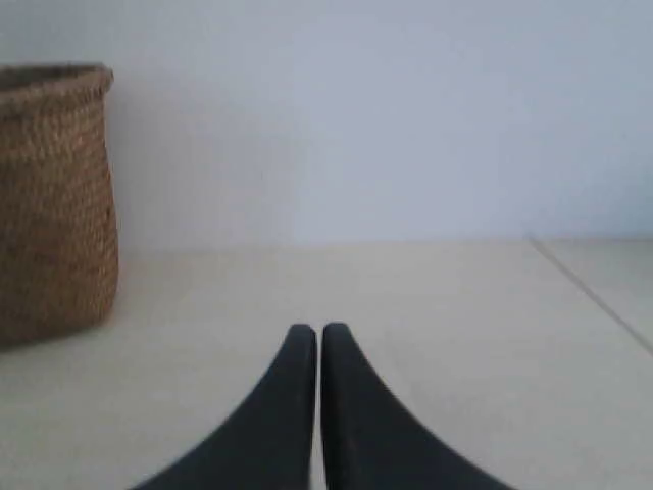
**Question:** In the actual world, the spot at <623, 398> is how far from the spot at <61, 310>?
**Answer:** 51.6 cm

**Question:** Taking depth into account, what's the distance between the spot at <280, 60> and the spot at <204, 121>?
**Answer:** 11.9 cm

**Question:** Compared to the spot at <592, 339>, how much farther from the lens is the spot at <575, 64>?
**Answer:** 12.0 cm

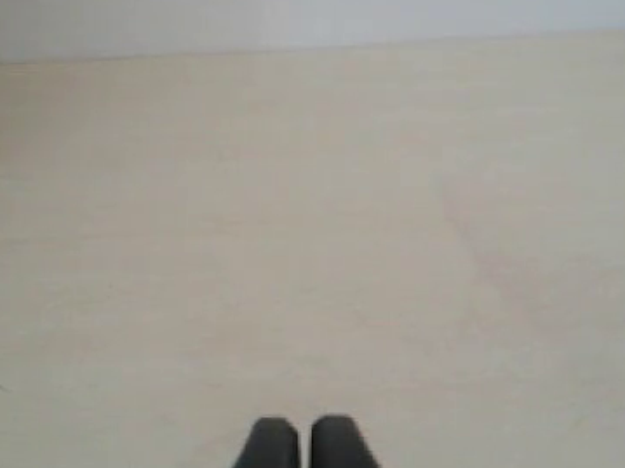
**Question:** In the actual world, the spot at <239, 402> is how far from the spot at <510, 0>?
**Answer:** 42.3 cm

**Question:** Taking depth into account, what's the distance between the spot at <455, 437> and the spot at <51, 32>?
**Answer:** 45.8 cm

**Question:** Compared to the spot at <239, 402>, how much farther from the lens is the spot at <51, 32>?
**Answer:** 28.5 cm

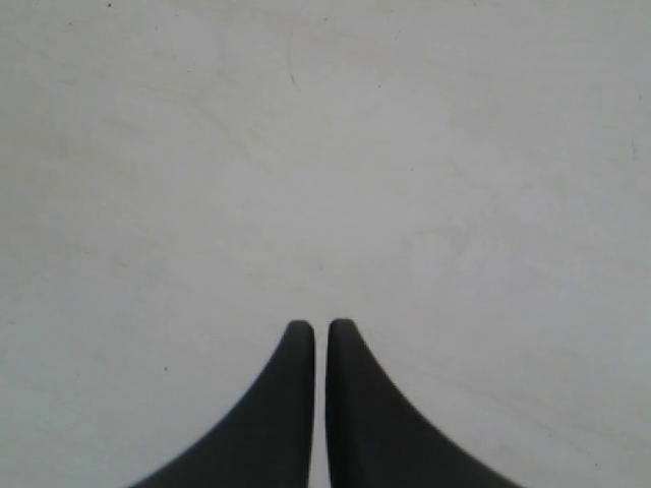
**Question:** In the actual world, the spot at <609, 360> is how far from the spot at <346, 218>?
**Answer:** 14.8 cm

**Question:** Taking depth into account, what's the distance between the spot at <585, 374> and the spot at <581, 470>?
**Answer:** 5.1 cm

